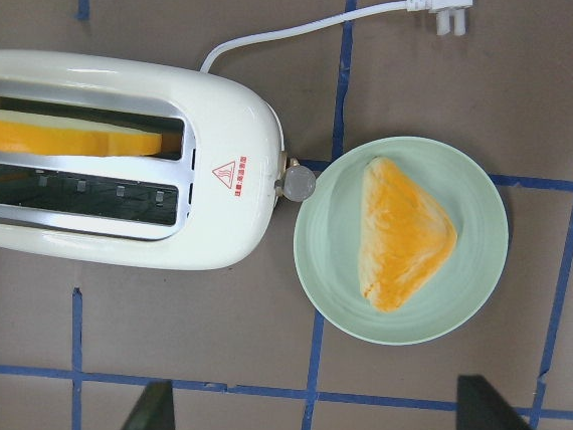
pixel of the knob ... (300, 184)
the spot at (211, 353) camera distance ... 48 cm.
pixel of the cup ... Not in frame.
